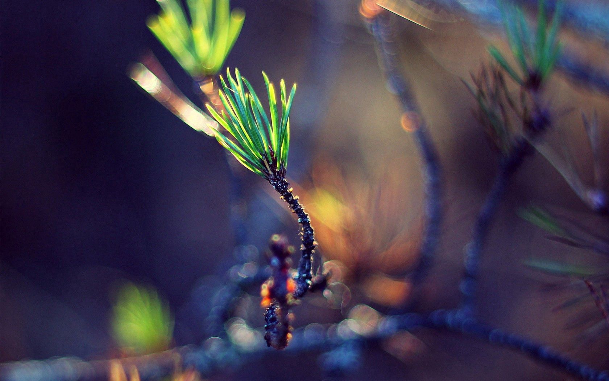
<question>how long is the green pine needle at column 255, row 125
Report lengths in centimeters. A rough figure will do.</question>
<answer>3</answer>
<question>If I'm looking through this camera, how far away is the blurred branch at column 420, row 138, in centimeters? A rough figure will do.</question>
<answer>19</answer>
